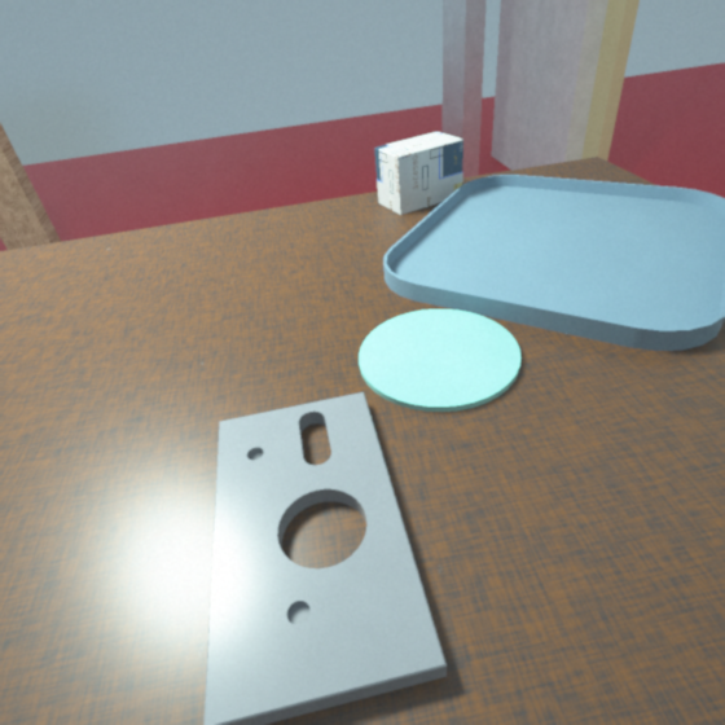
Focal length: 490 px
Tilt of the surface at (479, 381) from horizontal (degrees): 0°
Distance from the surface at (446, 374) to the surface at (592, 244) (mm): 205 mm
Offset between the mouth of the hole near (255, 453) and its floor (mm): 4 mm
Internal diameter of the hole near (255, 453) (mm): 8 mm
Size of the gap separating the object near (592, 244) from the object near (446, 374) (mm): 5 mm
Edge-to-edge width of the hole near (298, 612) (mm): 9 mm
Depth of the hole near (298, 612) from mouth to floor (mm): 3 mm
